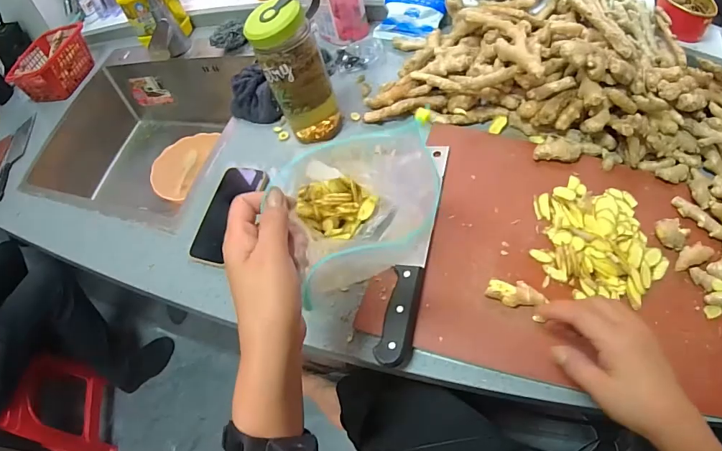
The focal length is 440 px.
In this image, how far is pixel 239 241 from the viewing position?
12.71 inches

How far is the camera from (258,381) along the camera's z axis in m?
0.300

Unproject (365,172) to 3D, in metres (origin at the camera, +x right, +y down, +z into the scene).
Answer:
(0.005, -0.066, 0.547)

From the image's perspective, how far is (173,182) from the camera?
90.8cm

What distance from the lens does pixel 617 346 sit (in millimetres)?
288

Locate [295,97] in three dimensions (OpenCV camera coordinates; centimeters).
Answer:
(-8.7, -16.4, 54.9)

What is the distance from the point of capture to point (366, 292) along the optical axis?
490 mm

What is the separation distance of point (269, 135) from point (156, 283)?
0.901ft

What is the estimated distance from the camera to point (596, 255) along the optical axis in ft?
1.412

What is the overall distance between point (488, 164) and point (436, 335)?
23.0cm

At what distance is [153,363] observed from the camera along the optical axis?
1318 mm

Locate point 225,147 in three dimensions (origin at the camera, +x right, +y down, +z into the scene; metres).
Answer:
(-0.217, -0.123, 0.670)

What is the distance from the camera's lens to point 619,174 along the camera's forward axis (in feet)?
1.601

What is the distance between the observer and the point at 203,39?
0.875 metres
